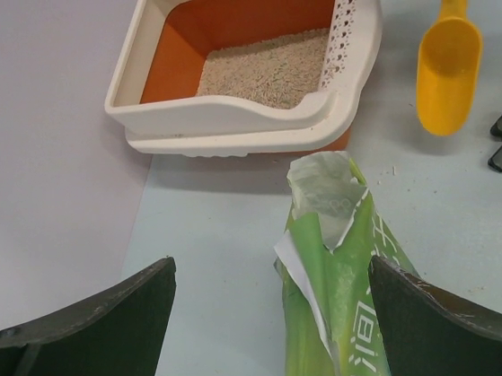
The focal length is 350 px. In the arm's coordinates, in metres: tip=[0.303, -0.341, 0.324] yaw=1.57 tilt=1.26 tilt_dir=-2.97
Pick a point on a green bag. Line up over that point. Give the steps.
Green bag: at (321, 273)
Spot straight below the gripper: (306, 274)
Gap right in the picture ≈ 0.008 m
Gap up in the picture ≈ 0.000 m
Picture right, in the arm's axes = (cos(yaw), sin(yaw)) = (cos(1.57), sin(1.57)) = (0.001, 1.000)
Picture up, in the arm's axes = (-sin(yaw), cos(yaw)) = (-1.000, 0.001)
Move = gap right × picture right + gap up × picture up = 0.008 × (0.001, 1.000) + 0.000 × (-1.000, 0.001) = (0.000, 0.008) m
New position = tip + move = (0.303, -0.341) + (0.000, 0.008) = (0.303, -0.333) m
Length of the move = √(0.000² + 0.008²) = 0.008 m
Lined up to begin with (within 0.02 m)? 0.008 < 0.02, so yes
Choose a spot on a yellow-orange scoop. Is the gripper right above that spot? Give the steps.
Yellow-orange scoop: at (450, 47)
Spot straight below the gripper: (306, 274)
Gap right in the picture ≈ 0.100 m
Gap up in the picture ≈ 0.247 m
Picture right, in the arm's axes = (cos(yaw), sin(yaw)) = (cos(1.57), sin(1.57)) = (0.001, 1.000)
Picture up, in the arm's axes = (-sin(yaw), cos(yaw)) = (-1.000, 0.001)
Move = gap right × picture right + gap up × picture up = 0.100 × (0.001, 1.000) + 0.247 × (-1.000, 0.001) = (-0.247, 0.100) m
New position = tip + move = (0.303, -0.341) + (-0.247, 0.100) = (0.056, -0.241) m
Length of the move = √((-0.247)² + 0.100²) = 0.266 m
Lined up (within 0.02 m)? 0.266 ≥ 0.02, so no
